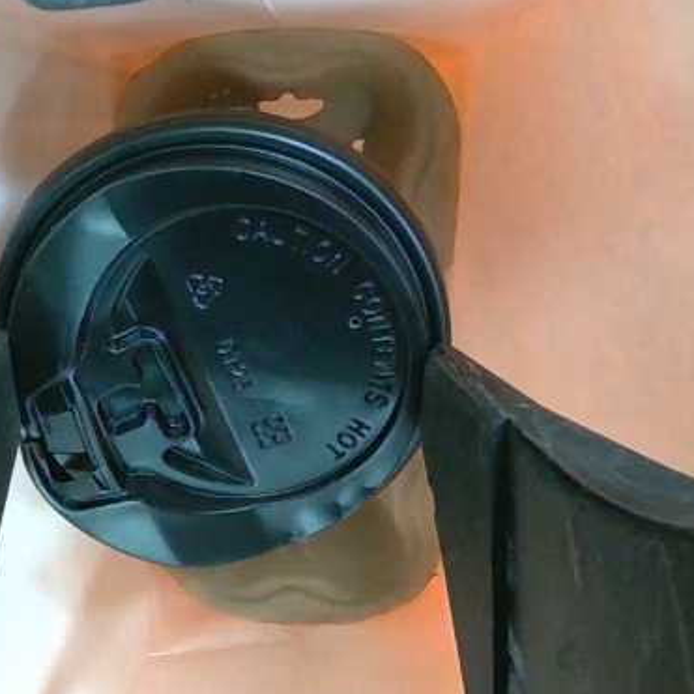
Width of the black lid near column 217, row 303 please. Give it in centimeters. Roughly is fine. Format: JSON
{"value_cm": 8}
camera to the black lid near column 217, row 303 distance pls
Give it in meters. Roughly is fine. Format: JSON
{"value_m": 0.14}
